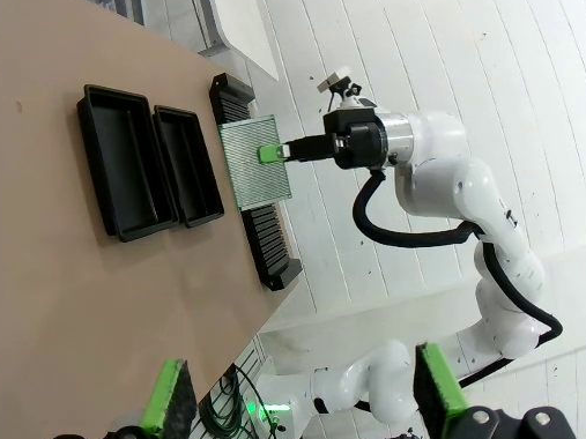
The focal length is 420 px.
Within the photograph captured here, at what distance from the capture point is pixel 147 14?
7.309 ft

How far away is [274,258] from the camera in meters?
0.931

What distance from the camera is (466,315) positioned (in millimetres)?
1841

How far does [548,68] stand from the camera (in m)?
1.703

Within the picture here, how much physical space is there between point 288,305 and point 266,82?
117.2 centimetres

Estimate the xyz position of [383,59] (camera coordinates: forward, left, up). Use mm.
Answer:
(1937, -439, 796)

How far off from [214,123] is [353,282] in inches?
54.89

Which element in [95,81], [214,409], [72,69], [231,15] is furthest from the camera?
[231,15]

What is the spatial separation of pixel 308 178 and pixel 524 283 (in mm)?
1516

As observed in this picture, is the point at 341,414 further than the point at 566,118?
Yes

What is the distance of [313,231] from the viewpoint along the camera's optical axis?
6.870ft

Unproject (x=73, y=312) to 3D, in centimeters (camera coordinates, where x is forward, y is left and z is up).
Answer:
(37.1, 22.0, -9.1)

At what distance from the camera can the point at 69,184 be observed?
0.411 meters

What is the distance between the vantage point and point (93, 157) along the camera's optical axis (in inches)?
17.56

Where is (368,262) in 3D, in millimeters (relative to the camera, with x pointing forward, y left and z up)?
(2029, -369, -213)

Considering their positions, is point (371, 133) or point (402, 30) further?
point (402, 30)

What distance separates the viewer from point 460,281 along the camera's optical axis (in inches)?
74.88

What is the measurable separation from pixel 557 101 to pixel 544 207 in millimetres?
537

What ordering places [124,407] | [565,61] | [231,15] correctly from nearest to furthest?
[124,407]
[231,15]
[565,61]

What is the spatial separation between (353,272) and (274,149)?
157.7cm

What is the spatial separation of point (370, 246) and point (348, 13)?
119.9cm

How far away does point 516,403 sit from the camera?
1.867 metres

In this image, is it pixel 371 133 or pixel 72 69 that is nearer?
pixel 72 69
